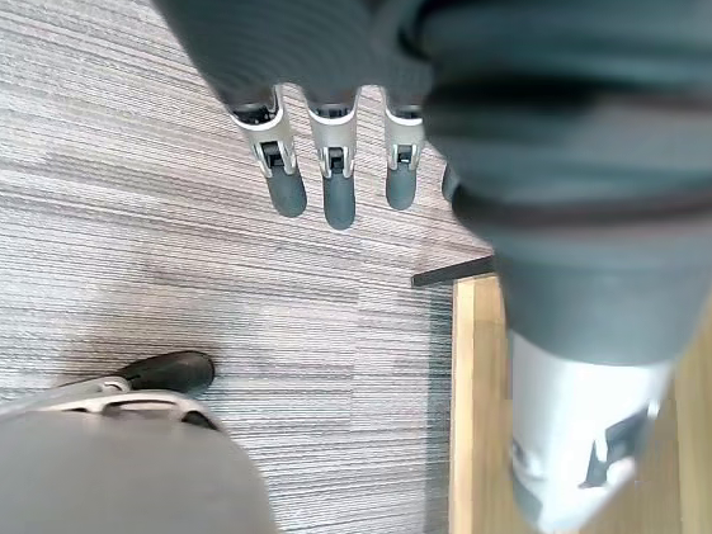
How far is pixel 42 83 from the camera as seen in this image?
1.578 feet

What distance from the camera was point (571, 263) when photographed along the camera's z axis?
0.058 meters

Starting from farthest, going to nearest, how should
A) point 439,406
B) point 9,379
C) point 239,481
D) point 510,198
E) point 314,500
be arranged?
point 439,406 > point 314,500 > point 9,379 > point 239,481 > point 510,198

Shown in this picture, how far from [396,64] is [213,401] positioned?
0.537m

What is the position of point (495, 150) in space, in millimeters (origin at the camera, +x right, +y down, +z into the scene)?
(20, -17, 55)

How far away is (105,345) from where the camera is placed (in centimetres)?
47.8

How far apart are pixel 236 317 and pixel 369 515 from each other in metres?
0.364

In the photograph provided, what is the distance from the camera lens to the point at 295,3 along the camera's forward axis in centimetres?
6.3

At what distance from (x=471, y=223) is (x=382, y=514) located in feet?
2.145

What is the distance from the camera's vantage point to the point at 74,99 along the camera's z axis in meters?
0.493

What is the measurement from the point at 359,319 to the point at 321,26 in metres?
0.567

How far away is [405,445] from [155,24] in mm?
732

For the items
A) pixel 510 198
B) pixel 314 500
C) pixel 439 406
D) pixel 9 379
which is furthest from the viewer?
pixel 439 406

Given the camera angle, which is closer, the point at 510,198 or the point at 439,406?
the point at 510,198

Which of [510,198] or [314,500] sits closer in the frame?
[510,198]

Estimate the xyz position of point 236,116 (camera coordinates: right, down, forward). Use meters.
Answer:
(-0.038, -0.048, 0.123)

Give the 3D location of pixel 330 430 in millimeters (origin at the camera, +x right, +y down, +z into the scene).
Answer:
(-38, 247, 576)

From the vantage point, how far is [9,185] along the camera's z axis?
17.98 inches

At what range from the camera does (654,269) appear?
54 mm

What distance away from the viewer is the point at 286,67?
78mm

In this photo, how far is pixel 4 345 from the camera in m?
0.439

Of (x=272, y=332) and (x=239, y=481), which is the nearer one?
(x=239, y=481)

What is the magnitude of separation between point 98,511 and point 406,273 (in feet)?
1.900
